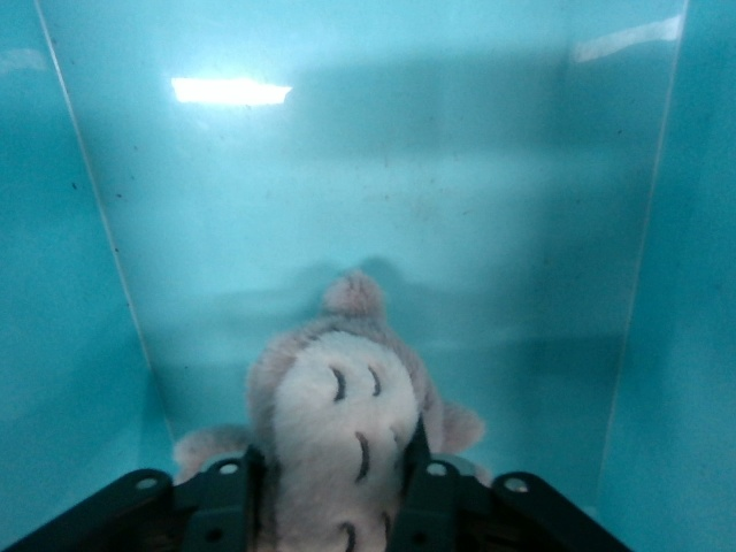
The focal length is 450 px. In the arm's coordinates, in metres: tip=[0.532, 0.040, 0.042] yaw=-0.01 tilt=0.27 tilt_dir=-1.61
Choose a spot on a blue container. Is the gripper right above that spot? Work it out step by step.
Blue container: pixel (518, 161)
Where the gripper would land: (349, 380)
Error right in the image ≈ 0.067 m
Error up in the image ≈ 0.097 m
Image right, in the arm's axes = (cos(yaw), sin(yaw)) = (cos(-0.01), sin(-0.01)) = (1.000, -0.010)
Image up, in the arm's axes = (-sin(yaw), cos(yaw)) = (0.010, 1.000)
Move = error right × image right + error up × image up = 0.067 × (1.000, -0.010) + 0.097 × (0.010, 1.000) = (0.068, 0.096) m
Goal = tip + move = (0.532, 0.040) + (0.068, 0.096) = (0.600, 0.136) m
Length of the move = √(0.068² + 0.096²) = 0.118 m
Lined up (within 0.02 m)? 0.118 ≥ 0.02, so no
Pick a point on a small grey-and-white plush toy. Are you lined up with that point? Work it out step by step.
Small grey-and-white plush toy: pixel (340, 391)
Where the gripper would land: (349, 380)
Error right in the image ≈ 0.003 m
Error up in the image ≈ 0.042 m (as if seen from straight overhead; perspective puts the point's pixel below the landing spot)
Image right, in the arm's axes = (cos(yaw), sin(yaw)) = (cos(-0.01), sin(-0.01)) = (1.000, -0.010)
Image up, in the arm's axes = (-sin(yaw), cos(yaw)) = (0.010, 1.000)
Move = error right × image right + error up × image up = 0.003 × (1.000, -0.010) + 0.042 × (0.010, 1.000) = (0.003, 0.042) m
Goal = tip + move = (0.532, 0.040) + (0.003, 0.042) = (0.535, 0.082) m
Length of the move = √(0.003² + 0.042²) = 0.042 m
Lined up (within 0.02 m)? 0.042 ≥ 0.02, so no
